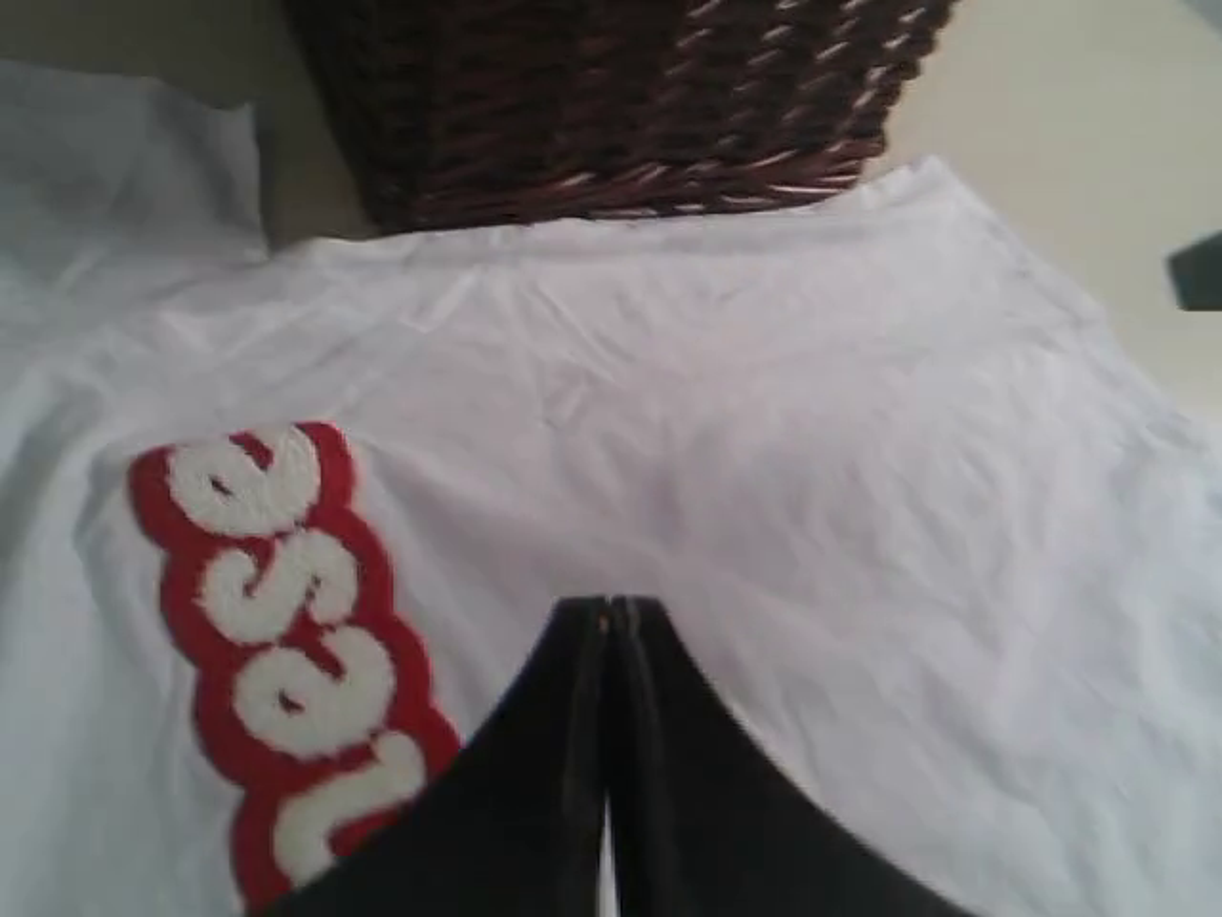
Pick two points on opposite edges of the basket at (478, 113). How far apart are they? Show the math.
Real size ~ 26.1 cm
Opposite edges: (329, 115), (884, 115)
Size in pixels = 884 - 329 = 555 px
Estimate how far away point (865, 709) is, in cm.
32.7
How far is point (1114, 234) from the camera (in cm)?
55.9
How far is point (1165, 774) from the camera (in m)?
0.341
